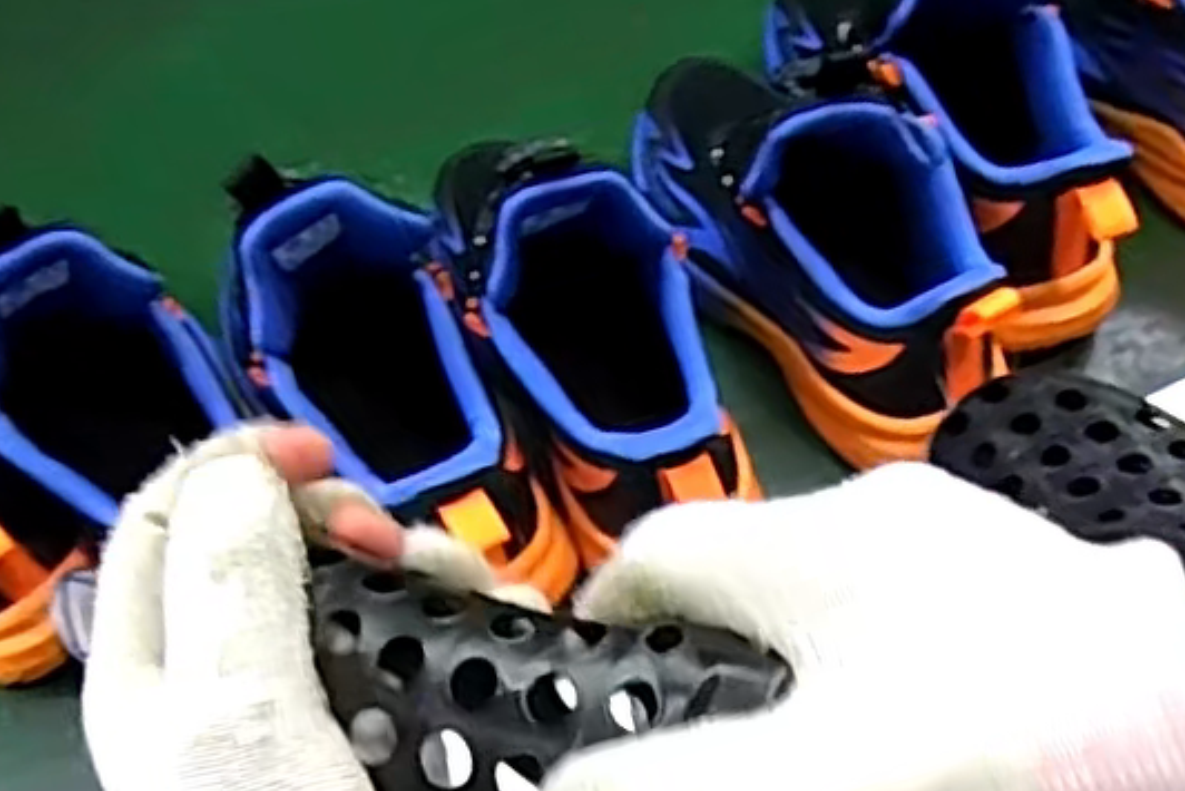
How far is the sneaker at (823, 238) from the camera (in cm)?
52.3
